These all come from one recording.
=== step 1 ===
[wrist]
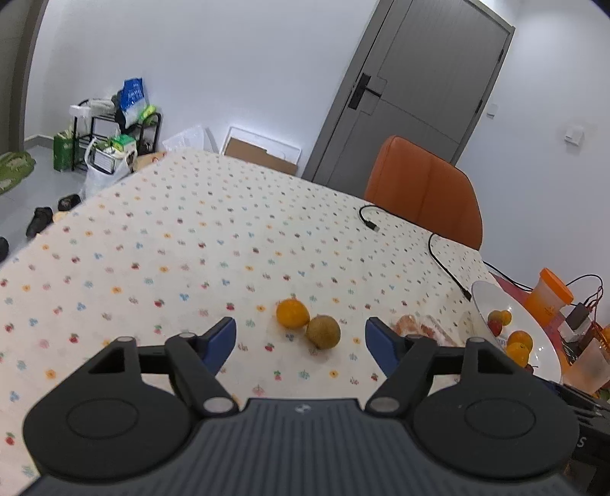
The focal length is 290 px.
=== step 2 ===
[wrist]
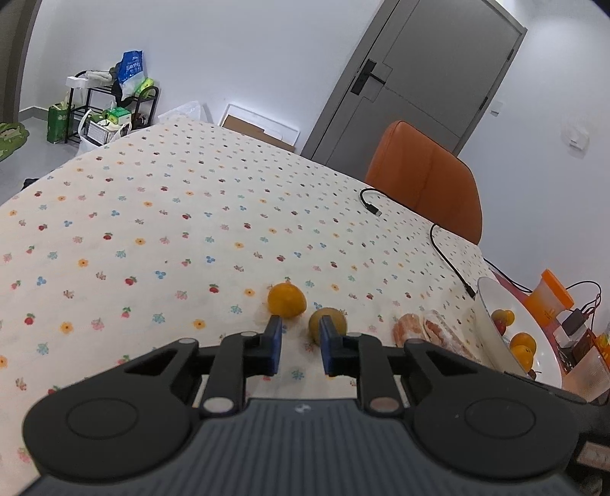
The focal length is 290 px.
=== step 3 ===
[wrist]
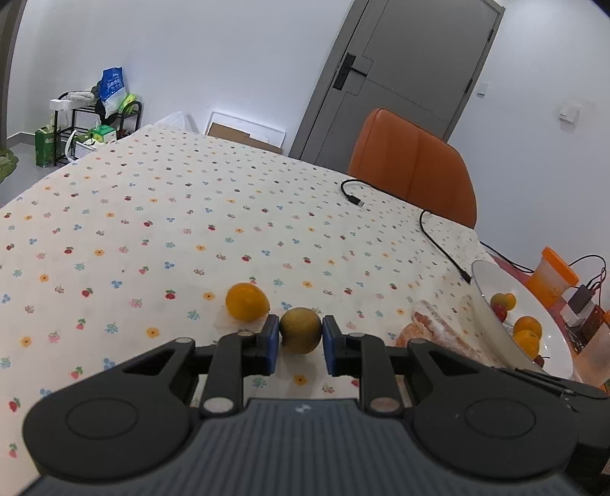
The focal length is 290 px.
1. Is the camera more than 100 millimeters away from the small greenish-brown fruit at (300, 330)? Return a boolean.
True
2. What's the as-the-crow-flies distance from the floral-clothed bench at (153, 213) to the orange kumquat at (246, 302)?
~133 millimeters.
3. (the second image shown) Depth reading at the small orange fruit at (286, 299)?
~187 millimeters.
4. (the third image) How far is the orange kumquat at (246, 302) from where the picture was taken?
~169 millimeters.
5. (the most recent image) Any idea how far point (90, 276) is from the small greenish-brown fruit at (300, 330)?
~143 millimeters.
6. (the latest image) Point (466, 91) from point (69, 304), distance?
~2034 millimeters.
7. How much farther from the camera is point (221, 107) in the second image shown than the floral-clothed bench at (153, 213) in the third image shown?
1288 millimeters.
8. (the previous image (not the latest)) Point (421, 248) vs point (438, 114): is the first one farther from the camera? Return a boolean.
False
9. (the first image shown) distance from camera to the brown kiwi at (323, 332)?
~215 millimeters.
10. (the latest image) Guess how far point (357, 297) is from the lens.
~240 millimeters.
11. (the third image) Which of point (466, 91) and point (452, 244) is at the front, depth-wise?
Point (452, 244).
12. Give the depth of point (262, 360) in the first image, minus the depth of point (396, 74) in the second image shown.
-1161 millimeters.
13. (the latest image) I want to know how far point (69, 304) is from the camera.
~128 millimeters.
